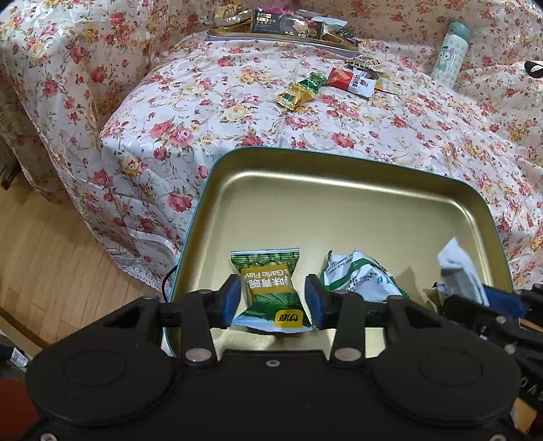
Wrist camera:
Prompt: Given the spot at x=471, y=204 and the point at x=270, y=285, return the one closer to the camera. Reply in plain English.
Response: Closer: the point at x=270, y=285

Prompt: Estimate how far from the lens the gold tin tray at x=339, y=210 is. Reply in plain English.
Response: Around 9.5 inches.

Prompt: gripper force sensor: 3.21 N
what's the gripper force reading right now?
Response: 3.21 N

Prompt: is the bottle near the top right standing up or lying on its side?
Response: it looks like it's lying on its side.

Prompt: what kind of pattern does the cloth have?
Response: it has a floral print with reddish flowers on a pale background.

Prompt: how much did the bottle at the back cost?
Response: can't tell from the photo

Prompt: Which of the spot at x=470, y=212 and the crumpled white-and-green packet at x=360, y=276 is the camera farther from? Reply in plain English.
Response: It's the spot at x=470, y=212.

